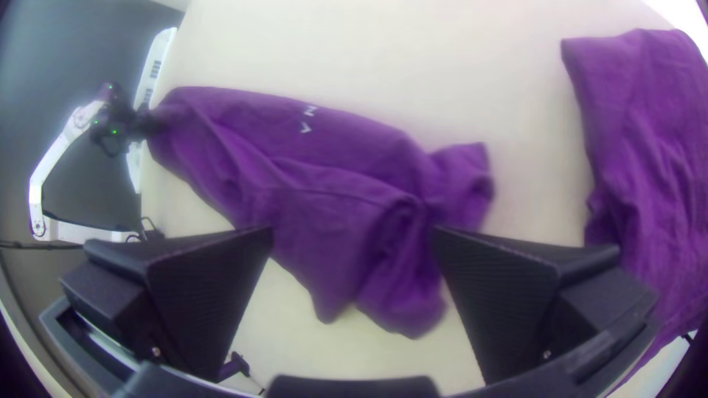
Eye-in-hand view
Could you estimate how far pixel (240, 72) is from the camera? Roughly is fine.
The camera is 34 centimetres from pixel (240, 72).
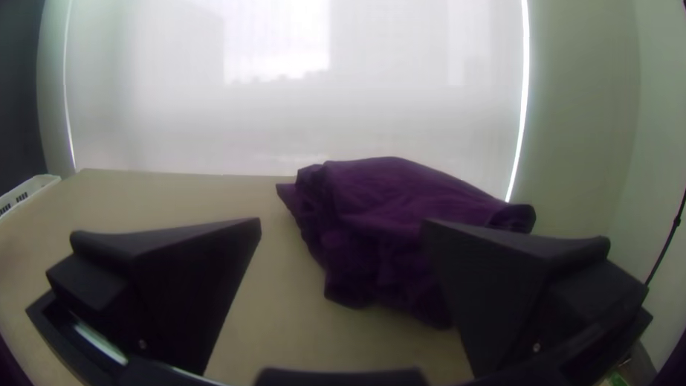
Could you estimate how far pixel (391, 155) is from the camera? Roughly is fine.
The camera is 68 centimetres from pixel (391, 155).
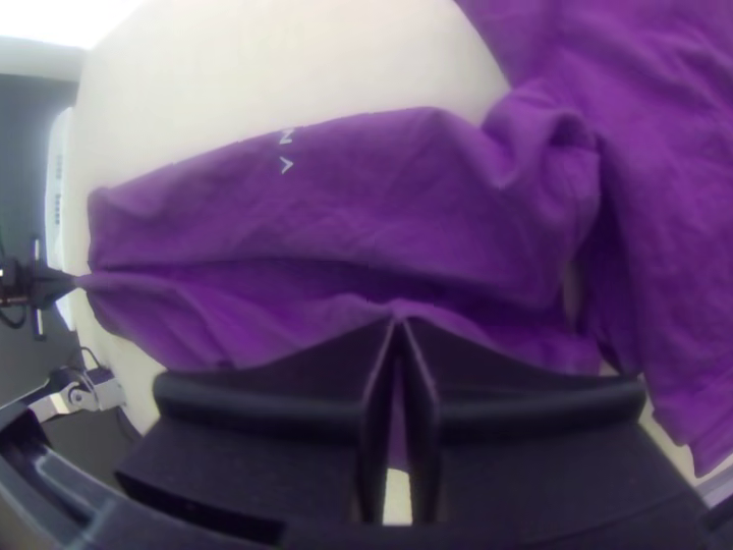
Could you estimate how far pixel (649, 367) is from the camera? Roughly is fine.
The camera is 12 centimetres from pixel (649, 367).
